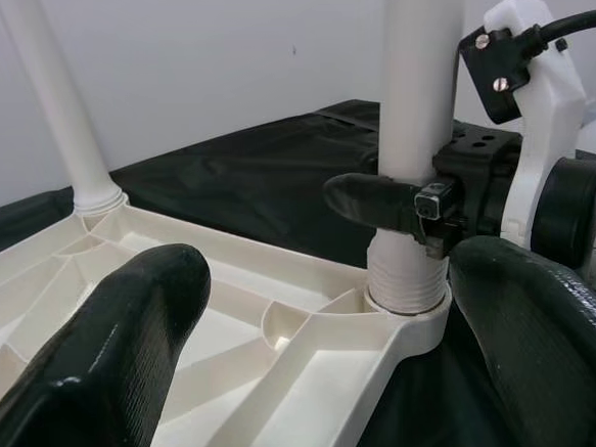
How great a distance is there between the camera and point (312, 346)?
0.23 m

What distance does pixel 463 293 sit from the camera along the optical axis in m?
0.10

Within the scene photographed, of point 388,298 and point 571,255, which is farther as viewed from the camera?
point 388,298

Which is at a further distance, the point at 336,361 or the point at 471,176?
the point at 336,361

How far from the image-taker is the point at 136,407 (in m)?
0.06

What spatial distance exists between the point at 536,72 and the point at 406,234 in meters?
0.09

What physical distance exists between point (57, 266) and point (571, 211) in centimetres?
33.1

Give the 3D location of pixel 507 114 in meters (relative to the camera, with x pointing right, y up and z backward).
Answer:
(0.078, 0.041, -0.159)

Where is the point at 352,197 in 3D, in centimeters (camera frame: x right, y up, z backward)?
(2.7, 1.2, -21.0)

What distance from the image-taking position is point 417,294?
0.23m

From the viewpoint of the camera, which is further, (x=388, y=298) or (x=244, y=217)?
(x=244, y=217)

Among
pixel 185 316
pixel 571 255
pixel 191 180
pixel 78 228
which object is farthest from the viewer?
pixel 191 180

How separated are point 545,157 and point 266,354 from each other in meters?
0.17

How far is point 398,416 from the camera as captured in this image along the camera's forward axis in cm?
21.3

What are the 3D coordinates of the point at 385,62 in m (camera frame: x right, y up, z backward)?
(0.039, 0.071, -0.189)

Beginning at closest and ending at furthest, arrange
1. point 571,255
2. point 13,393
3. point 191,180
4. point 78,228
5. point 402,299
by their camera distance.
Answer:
point 13,393 → point 571,255 → point 402,299 → point 78,228 → point 191,180

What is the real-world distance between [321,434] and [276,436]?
2.1cm

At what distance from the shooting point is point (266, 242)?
36.0cm

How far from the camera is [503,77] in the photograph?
15.2cm

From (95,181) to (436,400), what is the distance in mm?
294

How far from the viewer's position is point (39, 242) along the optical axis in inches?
12.74

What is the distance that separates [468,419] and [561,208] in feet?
0.39

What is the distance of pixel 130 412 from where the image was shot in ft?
0.20
